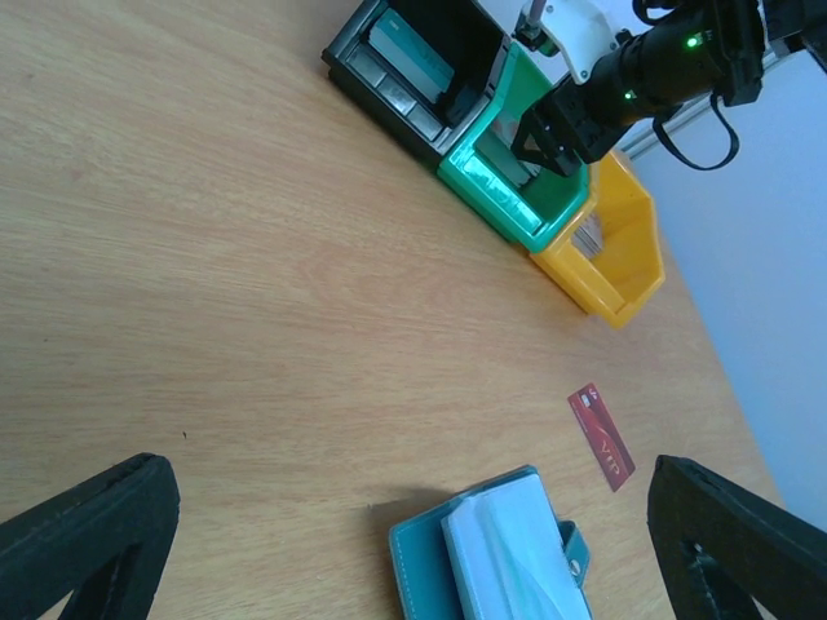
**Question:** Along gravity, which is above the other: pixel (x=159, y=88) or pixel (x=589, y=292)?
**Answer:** pixel (x=589, y=292)

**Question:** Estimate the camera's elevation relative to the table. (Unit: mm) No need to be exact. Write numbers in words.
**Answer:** two hundred thirty-seven millimetres

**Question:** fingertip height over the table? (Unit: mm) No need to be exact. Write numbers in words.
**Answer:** one hundred sixty millimetres

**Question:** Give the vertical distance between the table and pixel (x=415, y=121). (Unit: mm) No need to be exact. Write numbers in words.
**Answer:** thirty-three millimetres

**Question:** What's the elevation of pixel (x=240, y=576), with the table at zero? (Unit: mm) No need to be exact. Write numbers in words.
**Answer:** zero millimetres

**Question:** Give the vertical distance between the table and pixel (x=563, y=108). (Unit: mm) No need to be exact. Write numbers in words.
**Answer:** one hundred thirteen millimetres

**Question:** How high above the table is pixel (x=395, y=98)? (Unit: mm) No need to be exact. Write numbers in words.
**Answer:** thirty-four millimetres

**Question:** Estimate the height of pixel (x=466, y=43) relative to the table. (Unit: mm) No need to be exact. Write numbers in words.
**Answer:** forty-seven millimetres

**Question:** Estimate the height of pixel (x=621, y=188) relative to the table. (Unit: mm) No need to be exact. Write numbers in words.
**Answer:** sixty-two millimetres

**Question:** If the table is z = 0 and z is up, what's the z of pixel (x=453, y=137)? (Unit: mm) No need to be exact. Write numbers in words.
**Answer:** forty-three millimetres

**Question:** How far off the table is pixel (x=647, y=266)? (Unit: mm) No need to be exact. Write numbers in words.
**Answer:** sixty-six millimetres

